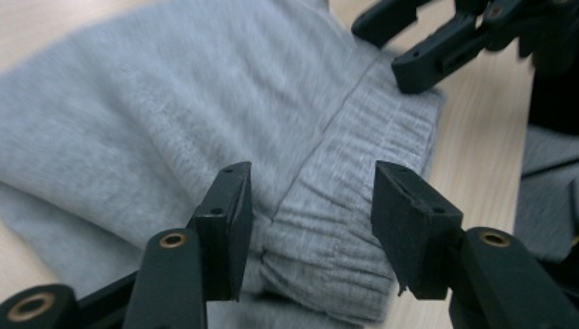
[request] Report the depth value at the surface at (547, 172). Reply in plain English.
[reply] About 0.897 m from the camera.
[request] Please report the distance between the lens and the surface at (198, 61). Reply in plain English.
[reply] 0.153 m from the camera.
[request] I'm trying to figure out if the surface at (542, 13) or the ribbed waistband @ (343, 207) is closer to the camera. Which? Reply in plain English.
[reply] The ribbed waistband @ (343, 207) is nearer.
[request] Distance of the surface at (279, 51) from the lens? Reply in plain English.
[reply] About 0.168 m from the camera.
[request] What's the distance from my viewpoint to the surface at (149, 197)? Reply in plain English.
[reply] It's roughly 0.108 m from the lens.
